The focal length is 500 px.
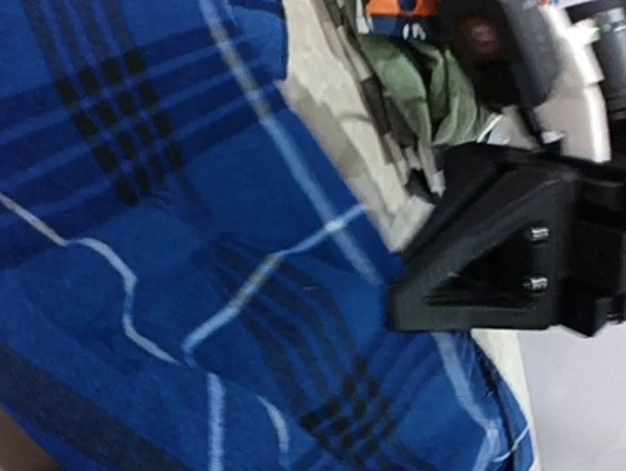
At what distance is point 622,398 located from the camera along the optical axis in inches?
19.46

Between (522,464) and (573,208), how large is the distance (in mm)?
212

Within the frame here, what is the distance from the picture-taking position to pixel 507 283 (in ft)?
0.617

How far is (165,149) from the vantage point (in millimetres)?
138

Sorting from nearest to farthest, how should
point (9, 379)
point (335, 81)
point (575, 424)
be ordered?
point (9, 379) < point (335, 81) < point (575, 424)

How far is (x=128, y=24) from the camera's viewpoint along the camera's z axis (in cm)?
13.1

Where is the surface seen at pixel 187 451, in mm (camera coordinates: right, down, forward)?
(-27, 46, 97)

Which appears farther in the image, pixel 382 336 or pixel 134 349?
pixel 382 336

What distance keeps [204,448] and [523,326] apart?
0.136 m

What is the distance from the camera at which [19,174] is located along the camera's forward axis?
9.9 cm

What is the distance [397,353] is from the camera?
17.1 centimetres

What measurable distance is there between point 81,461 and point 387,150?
26.0 centimetres

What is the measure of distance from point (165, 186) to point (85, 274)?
0.041 metres

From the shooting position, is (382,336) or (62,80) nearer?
(62,80)

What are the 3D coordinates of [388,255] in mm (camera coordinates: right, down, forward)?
(26, 7, 169)

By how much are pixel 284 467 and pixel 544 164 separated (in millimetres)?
144

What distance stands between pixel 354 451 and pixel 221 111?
0.119m

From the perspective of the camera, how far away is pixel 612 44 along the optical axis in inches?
8.28

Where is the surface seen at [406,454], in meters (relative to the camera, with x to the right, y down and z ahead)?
(0.034, 0.078, 0.166)

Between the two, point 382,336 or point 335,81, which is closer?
point 382,336

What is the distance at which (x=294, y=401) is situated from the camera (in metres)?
0.135

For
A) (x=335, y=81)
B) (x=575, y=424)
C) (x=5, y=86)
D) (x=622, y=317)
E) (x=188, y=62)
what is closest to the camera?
(x=5, y=86)

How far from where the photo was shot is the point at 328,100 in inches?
10.18
